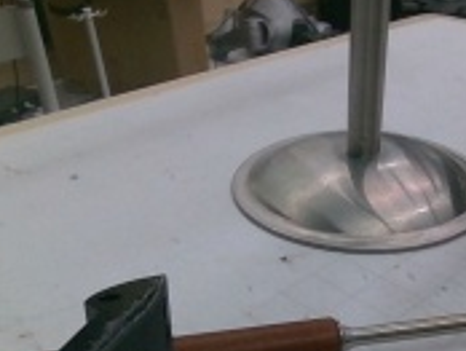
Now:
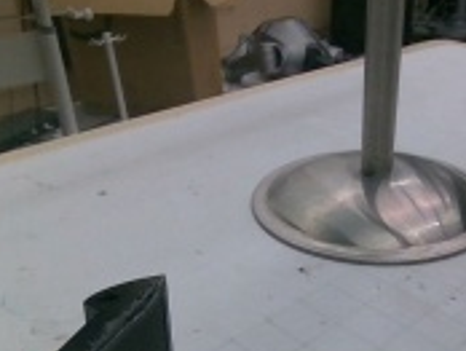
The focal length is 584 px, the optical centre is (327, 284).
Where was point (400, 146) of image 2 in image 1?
[388, 125]
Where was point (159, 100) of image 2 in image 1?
[143, 77]
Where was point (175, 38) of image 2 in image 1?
[158, 13]
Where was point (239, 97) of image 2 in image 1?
[222, 74]
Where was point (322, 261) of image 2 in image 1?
[306, 249]
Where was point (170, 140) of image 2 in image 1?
[146, 120]
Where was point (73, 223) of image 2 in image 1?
[42, 210]
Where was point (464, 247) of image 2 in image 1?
[456, 234]
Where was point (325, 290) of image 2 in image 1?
[309, 281]
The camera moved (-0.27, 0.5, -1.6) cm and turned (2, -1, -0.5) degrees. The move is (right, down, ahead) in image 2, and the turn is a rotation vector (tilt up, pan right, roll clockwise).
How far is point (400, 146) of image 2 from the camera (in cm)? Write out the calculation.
Same point in image 1: (388, 125)
Lens distortion: small
Corrected for the turn = (388, 125) rotated by (-2, 1, 0.5) degrees = (399, 147)
Disparity in x = 399 - 400 = -1 px, too small to triangulate
Depth by eye ≈ 45.2 cm
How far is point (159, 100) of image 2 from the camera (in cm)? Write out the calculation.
Same point in image 1: (143, 77)
Lens distortion: small
Corrected for the turn = (143, 77) rotated by (-2, 1, 0.5) degrees = (158, 99)
Disparity in x = 158 - 159 = -1 px, too small to triangulate
Depth by eye ≈ 231.4 cm
